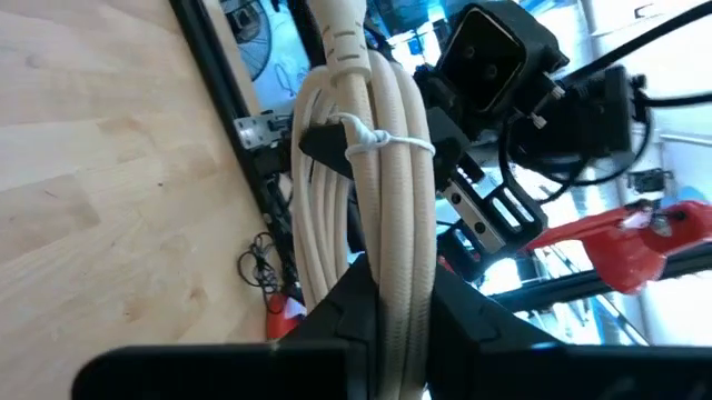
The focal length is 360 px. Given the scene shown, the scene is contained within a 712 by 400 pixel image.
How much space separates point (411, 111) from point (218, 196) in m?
0.48

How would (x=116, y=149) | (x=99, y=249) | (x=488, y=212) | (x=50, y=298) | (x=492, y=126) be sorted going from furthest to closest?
(x=116, y=149) → (x=99, y=249) → (x=50, y=298) → (x=492, y=126) → (x=488, y=212)

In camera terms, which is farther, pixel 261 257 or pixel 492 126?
pixel 261 257

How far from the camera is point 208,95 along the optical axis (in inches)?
22.58

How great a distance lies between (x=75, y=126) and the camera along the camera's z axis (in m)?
0.33

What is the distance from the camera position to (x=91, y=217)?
1.044 ft

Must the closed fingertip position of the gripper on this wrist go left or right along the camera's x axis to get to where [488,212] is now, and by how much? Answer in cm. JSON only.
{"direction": "right", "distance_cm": 6.4}

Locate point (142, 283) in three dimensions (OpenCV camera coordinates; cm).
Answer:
(-21.1, 7.9, 34.9)

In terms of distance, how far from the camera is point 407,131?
9.0 centimetres

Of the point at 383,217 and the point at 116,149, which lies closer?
the point at 383,217

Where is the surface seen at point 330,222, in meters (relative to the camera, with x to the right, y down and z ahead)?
(-0.013, 0.009, 0.163)

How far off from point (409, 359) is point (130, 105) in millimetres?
444

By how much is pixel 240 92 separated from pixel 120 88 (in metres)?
0.27

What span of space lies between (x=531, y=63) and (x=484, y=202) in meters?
0.08

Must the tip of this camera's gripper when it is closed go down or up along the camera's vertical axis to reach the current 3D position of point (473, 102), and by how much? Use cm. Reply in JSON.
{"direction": "up", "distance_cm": 8.1}

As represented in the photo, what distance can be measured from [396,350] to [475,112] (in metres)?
0.18

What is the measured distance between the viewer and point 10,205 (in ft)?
0.85

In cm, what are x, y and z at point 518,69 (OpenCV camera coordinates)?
(8.8, -7.4, 19.7)

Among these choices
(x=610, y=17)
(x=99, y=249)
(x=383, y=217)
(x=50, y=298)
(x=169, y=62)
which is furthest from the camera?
(x=610, y=17)

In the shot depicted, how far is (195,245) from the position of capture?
1.435ft

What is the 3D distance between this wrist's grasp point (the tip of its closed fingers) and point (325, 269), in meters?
0.05

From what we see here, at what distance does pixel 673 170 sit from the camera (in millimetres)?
3445

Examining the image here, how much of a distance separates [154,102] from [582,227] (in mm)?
549

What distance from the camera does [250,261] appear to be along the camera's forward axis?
0.54m

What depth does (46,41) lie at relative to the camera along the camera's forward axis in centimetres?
32.6

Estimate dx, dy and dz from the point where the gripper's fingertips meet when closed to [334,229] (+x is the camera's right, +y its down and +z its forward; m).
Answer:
(-0.021, -0.007, 0.054)
